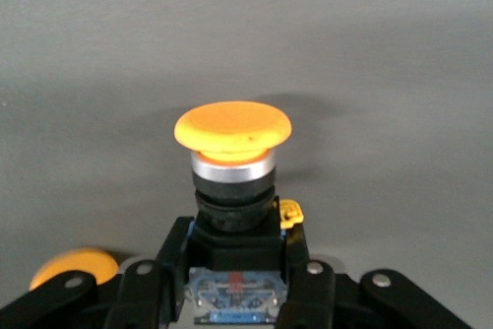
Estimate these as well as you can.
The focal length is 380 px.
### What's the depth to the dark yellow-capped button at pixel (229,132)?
Around 131 mm.

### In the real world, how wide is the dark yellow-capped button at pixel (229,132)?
Approximately 42 mm.

